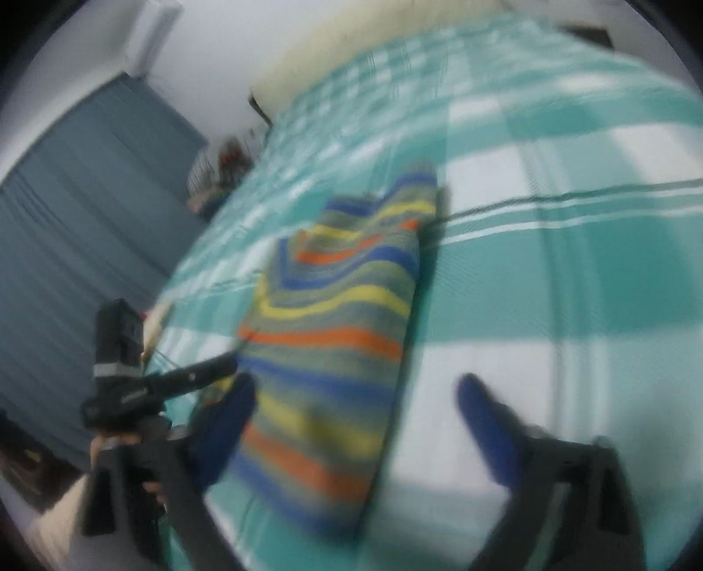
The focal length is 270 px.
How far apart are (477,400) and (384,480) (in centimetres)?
6.0

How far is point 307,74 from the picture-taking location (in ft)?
3.73

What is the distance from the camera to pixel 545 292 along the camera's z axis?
0.357 ft

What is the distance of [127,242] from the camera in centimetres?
138.2

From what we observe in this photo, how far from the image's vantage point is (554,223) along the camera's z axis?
12.1cm

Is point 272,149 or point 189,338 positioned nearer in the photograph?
point 189,338

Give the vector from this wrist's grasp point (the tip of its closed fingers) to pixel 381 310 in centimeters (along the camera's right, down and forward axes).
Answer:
(1.2, -3.2, 1.5)

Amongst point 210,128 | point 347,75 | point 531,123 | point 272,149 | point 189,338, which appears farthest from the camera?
point 210,128

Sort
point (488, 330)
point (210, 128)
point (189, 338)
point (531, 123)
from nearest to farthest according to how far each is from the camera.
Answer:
1. point (488, 330)
2. point (531, 123)
3. point (189, 338)
4. point (210, 128)

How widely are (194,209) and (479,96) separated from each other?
2.16 m

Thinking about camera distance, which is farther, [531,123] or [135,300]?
[135,300]

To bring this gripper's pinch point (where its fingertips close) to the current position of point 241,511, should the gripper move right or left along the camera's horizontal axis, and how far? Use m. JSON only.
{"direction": "left", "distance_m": 0.085}

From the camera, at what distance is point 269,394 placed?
16.1 centimetres

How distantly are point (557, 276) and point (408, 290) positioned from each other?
85 mm

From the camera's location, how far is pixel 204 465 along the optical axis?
0.06 meters

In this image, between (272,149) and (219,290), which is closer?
(219,290)

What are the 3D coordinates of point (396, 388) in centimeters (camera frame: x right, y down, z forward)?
(2.1, 4.5, 13.3)

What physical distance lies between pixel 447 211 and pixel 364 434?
0.15m

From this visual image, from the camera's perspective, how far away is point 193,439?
65mm

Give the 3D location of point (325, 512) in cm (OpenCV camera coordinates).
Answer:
(-1.4, 9.9, 9.8)

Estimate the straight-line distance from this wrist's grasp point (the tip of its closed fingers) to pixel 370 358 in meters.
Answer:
0.01

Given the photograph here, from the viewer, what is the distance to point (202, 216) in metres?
1.84

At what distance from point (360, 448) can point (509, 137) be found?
0.860 ft

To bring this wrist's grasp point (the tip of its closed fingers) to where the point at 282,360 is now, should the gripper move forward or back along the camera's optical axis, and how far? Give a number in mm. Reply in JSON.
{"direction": "forward", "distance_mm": 43}

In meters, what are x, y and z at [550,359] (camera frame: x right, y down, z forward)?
(0.084, 0.025, 0.093)

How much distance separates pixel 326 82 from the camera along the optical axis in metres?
1.10

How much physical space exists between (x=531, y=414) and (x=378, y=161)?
0.32 m
